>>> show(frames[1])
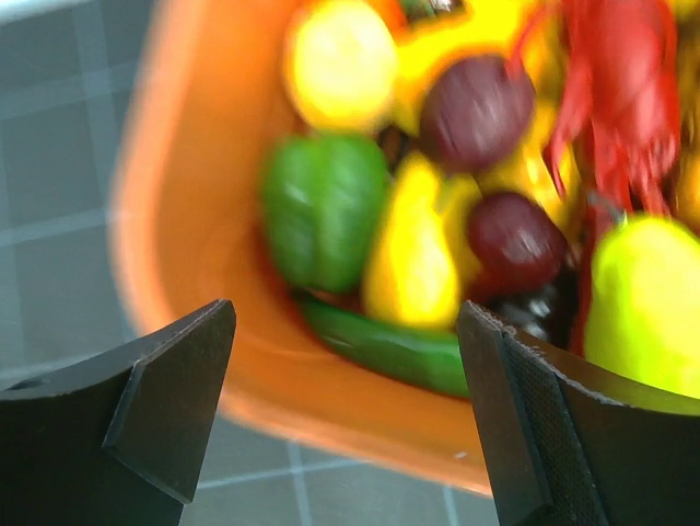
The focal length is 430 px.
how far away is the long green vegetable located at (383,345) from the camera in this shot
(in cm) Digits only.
21.1
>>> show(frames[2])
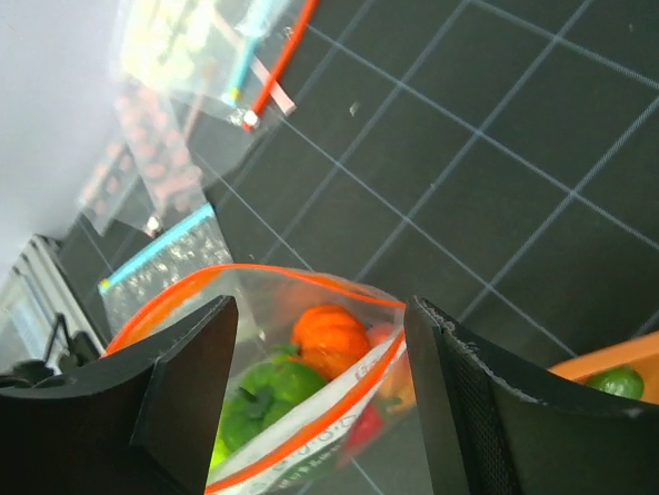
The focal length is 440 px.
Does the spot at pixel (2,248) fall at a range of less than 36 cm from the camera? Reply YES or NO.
NO
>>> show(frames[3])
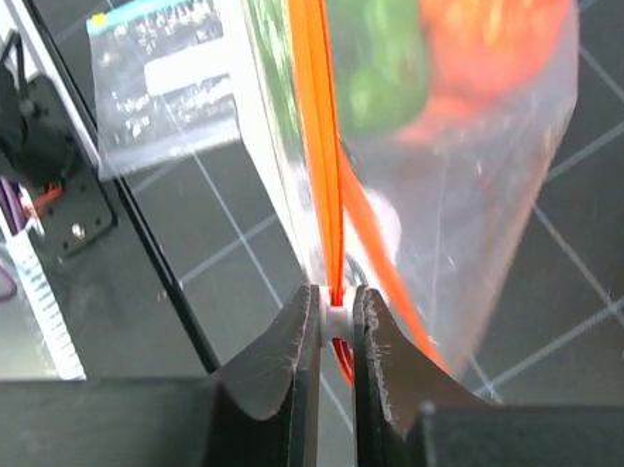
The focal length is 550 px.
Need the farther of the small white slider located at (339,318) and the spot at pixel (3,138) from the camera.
spot at pixel (3,138)
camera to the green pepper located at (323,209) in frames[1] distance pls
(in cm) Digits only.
22.7
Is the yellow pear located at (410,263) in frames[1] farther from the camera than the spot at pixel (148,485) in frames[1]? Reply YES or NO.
YES
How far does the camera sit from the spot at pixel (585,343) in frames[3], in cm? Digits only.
39.5
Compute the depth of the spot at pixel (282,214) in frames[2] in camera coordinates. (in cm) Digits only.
51.2
